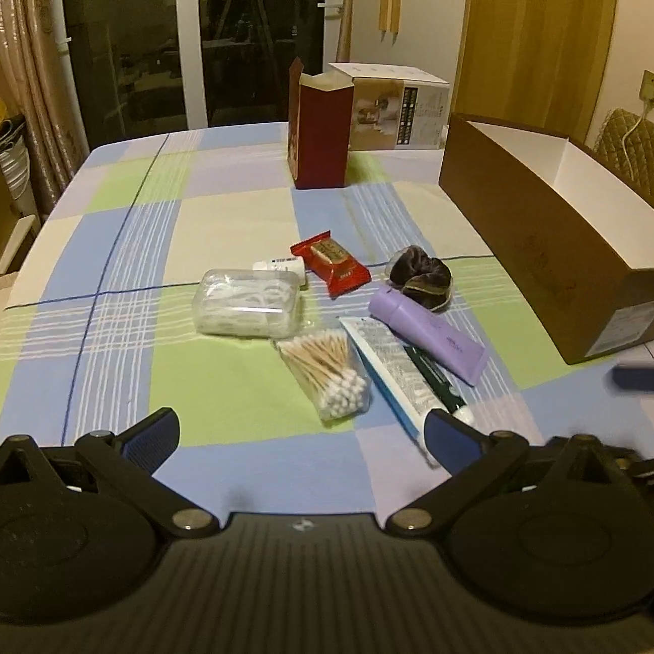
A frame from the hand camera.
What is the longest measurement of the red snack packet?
About 68 mm.
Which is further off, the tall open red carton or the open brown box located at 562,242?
The tall open red carton.
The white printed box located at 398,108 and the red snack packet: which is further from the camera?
The white printed box.
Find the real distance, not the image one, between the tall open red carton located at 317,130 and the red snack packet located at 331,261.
About 195 mm.
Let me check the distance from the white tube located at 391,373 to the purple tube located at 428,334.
About 58 mm.
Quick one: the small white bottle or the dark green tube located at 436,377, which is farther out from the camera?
The small white bottle.
